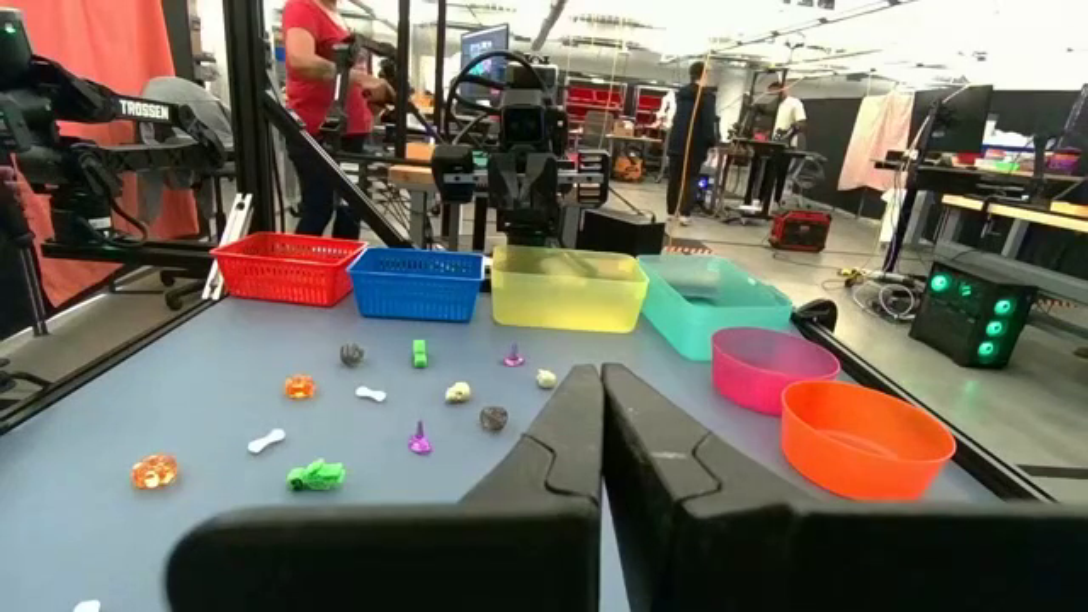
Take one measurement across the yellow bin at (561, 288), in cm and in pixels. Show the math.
True size: about 17.2 cm
Opposite edges: (492, 284), (645, 295)
Size in the image = sqrt((645 - 492)^2 + (295 - 284)^2) = 153 px
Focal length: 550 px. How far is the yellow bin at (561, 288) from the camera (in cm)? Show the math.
Distance from the camera = focal length * true size / size in the image = 550 * 17.2 / 153 = 61.8 cm
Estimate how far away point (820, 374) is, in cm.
53.1
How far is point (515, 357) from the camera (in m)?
0.543
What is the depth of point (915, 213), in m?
3.894
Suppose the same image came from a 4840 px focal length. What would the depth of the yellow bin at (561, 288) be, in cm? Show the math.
Distance from the camera = focal length * true size / size in the image = 4840 * 17.2 / 153 = 544.1 cm
